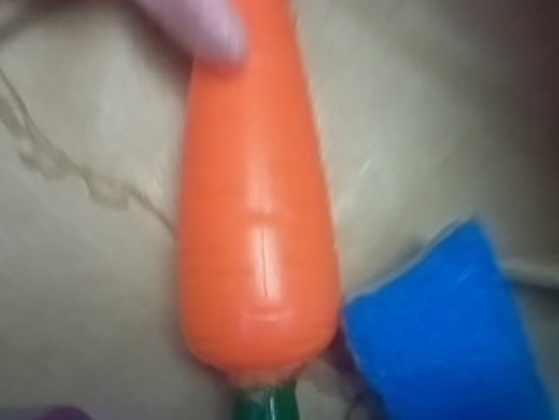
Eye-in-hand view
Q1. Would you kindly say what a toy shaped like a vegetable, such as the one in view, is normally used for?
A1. Pretend play.

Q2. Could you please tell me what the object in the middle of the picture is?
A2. It is a shiny orange toy carrot with a green end.

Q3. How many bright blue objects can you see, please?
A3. Just one.

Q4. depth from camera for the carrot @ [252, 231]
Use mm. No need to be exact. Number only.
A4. 101

